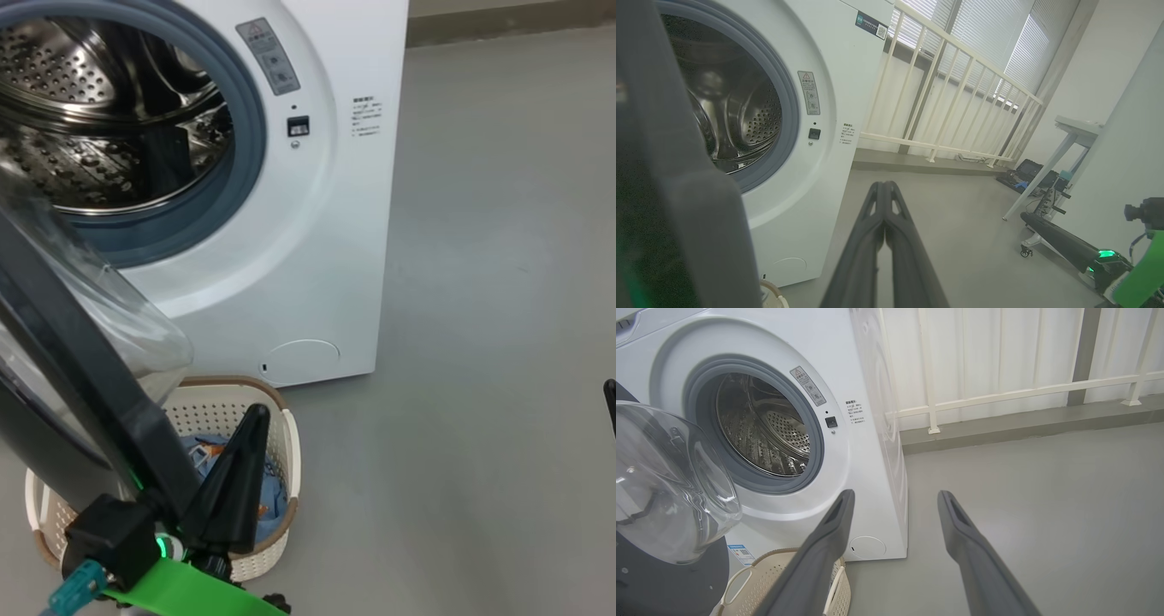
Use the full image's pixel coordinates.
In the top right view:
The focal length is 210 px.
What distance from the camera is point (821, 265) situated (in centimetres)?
57.8

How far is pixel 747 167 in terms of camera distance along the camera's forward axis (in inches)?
15.54

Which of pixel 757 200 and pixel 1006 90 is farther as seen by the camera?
pixel 1006 90

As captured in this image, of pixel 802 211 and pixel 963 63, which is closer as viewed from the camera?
pixel 802 211

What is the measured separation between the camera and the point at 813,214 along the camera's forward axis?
0.49 meters

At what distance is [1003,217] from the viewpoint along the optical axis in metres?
1.37

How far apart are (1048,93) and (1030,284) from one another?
1988mm

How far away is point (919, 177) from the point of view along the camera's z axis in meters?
1.60

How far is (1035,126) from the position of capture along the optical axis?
2263 mm

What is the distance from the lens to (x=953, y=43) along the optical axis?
4.216 feet

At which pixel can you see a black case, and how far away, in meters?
(1027, 171), 2.118 meters

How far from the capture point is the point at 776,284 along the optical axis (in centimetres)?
52.6

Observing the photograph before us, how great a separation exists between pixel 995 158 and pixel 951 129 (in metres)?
0.75

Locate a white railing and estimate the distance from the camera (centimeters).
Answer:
[949,85], 147.7 centimeters

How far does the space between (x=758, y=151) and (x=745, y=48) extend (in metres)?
0.18

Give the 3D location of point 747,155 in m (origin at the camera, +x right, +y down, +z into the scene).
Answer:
(-0.266, 0.014, 0.394)

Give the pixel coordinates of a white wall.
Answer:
[1121, 149]

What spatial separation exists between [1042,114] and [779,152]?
260.7 cm

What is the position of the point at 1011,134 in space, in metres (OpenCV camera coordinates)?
(1.228, -0.140, 2.113)

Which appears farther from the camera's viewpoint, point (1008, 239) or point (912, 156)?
point (912, 156)
